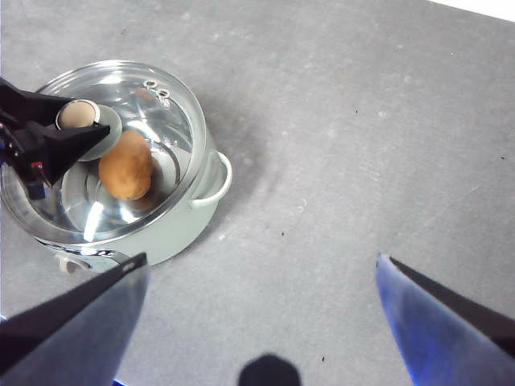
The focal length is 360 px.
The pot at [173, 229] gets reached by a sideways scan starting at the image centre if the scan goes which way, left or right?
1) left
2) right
1
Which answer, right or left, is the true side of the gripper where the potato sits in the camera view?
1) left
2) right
1
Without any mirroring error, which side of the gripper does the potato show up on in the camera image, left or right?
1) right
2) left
2
